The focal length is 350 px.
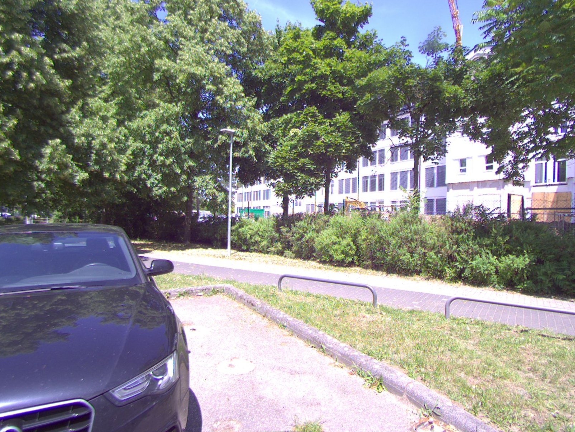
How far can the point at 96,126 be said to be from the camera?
10.2 metres

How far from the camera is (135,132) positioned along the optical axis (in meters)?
14.4

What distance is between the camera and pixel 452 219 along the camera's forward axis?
903 cm

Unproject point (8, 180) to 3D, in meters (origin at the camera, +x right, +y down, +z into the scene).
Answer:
(-7.29, -0.89, 9.31)

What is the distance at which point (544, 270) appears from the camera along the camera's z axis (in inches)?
297

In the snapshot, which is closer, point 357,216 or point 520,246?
point 520,246

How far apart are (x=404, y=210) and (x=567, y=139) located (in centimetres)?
403

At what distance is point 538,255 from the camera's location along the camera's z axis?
26.2 feet

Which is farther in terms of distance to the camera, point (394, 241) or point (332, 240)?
point (332, 240)

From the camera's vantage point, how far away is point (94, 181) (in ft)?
37.7

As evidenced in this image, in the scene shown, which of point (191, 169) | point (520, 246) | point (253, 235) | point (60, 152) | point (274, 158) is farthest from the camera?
point (191, 169)

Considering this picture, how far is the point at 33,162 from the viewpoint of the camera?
9364 millimetres

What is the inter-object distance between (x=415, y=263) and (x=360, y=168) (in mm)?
53113

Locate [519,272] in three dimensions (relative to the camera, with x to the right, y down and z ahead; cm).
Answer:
(526, 123, 797)

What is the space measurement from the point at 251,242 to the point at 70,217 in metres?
22.6

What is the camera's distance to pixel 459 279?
28.6 ft

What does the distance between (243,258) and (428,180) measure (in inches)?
1695

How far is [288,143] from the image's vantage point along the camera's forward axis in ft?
42.3

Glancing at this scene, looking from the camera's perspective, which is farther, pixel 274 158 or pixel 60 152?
pixel 274 158

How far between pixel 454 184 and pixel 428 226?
35745 mm

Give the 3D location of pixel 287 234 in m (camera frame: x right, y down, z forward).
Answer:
(0.00, 0.66, 13.23)

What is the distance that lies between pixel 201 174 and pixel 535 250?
464 inches

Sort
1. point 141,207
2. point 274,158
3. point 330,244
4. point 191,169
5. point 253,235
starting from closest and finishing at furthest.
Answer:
point 330,244 < point 274,158 < point 253,235 < point 191,169 < point 141,207
